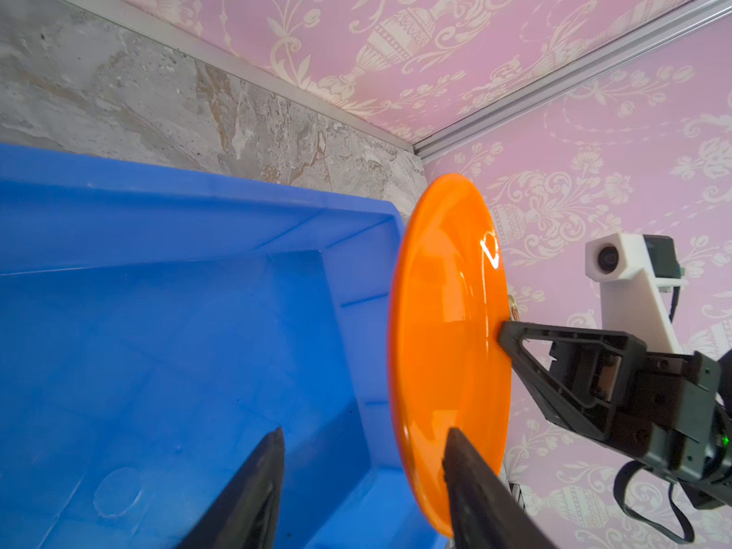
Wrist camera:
What's the z-distance of the blue plastic bin @ 120,309 from the camera (m)?
0.175

What's the z-distance of the surface at 417,57 from the camera (m)?
0.404

What's the z-distance of the surface at 135,342 from the camera (m)?
0.177

What's the z-distance of the surface at 41,35 from the camera (m)?
0.177

What's the z-distance of the surface at 226,259 from the camera (m)?
0.232

What's the z-distance of the surface at 35,222 from the camera (m)?
0.111

Less than 0.4 m between the lens and the surface at 489,122? (yes/no)
No

